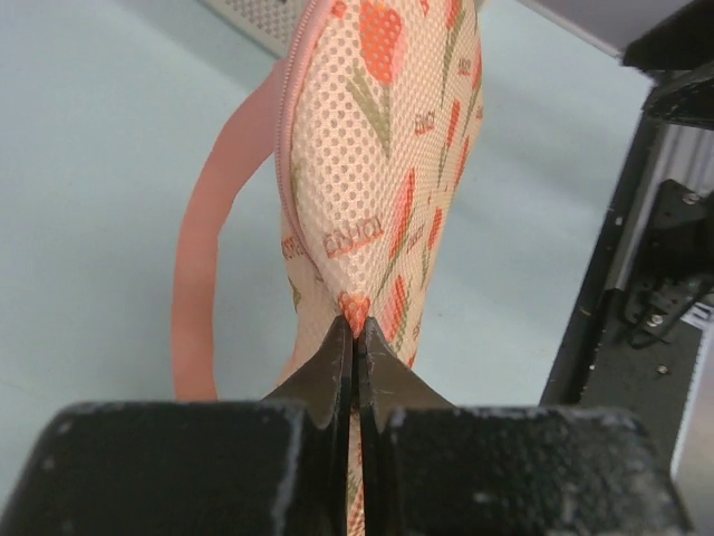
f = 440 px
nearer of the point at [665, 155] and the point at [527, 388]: the point at [527, 388]
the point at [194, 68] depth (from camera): 46.8 centimeters
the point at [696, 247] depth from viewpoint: 45.8 centimeters
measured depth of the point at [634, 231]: 51.8 centimeters
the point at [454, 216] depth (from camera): 48.5 centimeters
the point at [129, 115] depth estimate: 44.4 centimeters
